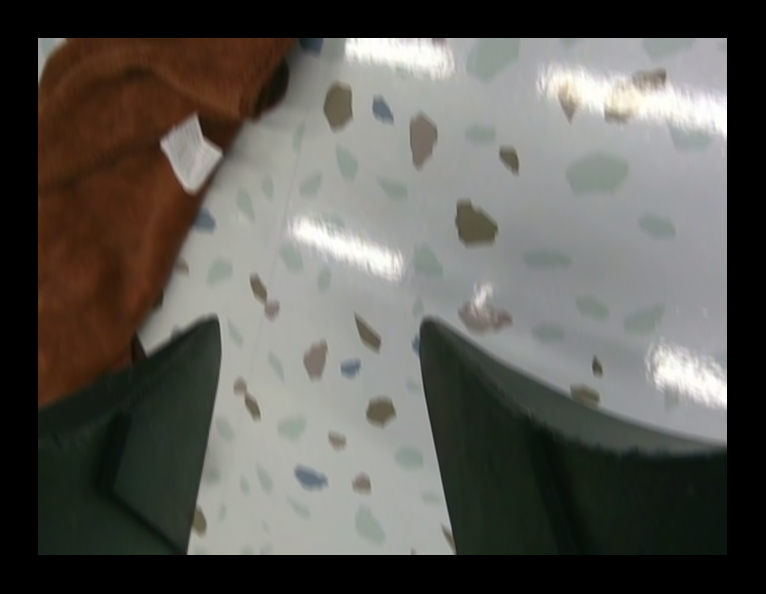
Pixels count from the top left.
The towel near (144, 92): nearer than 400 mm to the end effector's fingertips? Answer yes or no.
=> Yes.
